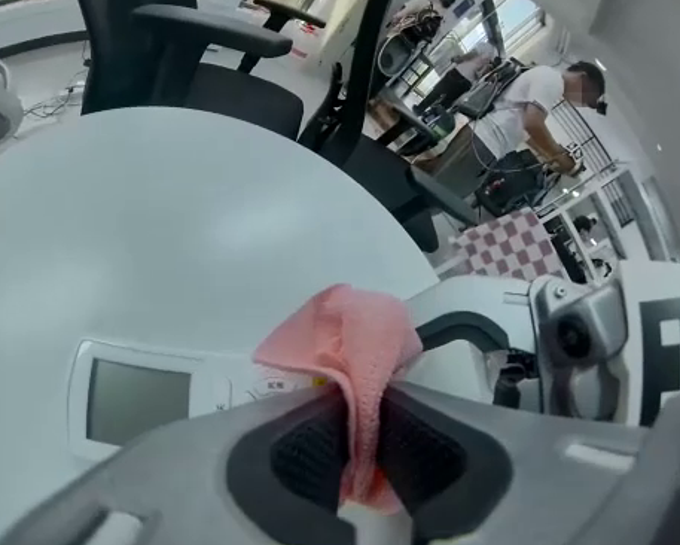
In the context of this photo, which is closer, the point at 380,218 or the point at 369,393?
the point at 369,393

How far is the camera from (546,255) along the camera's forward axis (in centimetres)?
96.7

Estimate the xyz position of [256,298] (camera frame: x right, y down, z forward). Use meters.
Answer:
(-0.049, 0.015, 0.129)

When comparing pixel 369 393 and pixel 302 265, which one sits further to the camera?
pixel 302 265

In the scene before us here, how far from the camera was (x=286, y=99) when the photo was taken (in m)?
0.65

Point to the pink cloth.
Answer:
[341, 340]

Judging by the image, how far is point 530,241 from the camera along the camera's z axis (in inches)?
41.11

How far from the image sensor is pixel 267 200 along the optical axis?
167 mm

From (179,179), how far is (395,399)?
0.18m

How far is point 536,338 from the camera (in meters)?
0.08

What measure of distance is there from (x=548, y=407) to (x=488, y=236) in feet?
4.74

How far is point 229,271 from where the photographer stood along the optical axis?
0.417 feet

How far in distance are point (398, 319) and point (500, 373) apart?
6.2 centimetres

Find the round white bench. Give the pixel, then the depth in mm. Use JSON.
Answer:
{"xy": [185, 210], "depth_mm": 126}

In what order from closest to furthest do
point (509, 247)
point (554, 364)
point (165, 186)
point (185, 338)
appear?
1. point (554, 364)
2. point (185, 338)
3. point (165, 186)
4. point (509, 247)

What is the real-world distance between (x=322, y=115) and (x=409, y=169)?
312mm

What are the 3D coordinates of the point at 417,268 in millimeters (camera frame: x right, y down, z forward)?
(87, -4, 243)

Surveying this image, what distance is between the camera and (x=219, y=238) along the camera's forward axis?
0.13m

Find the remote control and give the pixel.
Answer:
(133,398)

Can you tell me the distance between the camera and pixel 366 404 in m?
0.08
